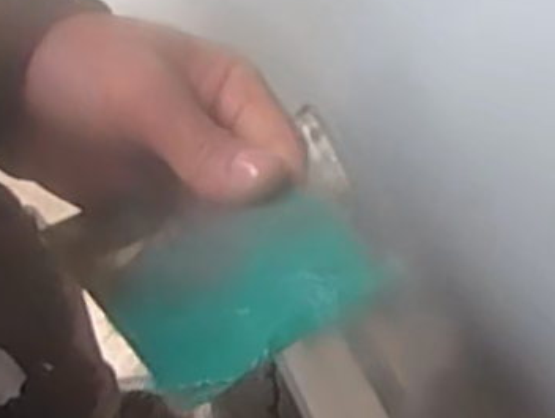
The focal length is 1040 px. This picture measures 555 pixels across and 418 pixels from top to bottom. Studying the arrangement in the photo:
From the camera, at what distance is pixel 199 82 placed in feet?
1.149

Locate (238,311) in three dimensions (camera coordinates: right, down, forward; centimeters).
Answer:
(-1.1, 2.8, 28.6)

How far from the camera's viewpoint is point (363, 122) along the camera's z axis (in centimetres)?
49.3

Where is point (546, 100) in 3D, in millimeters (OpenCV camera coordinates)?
(100, -40, 394)

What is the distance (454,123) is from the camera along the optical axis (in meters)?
0.446

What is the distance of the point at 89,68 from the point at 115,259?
0.063 metres

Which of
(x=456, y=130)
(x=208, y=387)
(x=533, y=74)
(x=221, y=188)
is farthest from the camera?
(x=456, y=130)

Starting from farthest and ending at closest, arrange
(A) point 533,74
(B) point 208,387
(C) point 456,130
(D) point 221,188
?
(C) point 456,130 > (A) point 533,74 > (D) point 221,188 > (B) point 208,387

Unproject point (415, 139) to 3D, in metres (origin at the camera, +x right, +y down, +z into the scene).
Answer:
(0.061, -0.031, 0.469)

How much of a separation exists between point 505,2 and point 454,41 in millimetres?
37

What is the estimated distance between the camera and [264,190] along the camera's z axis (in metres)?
0.326

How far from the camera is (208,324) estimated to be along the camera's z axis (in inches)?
11.24

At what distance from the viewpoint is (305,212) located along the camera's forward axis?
12.34 inches

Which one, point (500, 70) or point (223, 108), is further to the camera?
point (500, 70)

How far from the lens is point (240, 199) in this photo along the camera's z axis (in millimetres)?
327

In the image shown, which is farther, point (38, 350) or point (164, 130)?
point (38, 350)

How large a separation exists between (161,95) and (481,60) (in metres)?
0.154

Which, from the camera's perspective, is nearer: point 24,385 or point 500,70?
point 500,70

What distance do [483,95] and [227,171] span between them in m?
0.146

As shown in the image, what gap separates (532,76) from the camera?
40.0 centimetres

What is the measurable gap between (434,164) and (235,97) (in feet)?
0.448

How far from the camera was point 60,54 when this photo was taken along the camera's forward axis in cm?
34.3

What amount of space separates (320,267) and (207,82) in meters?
0.093
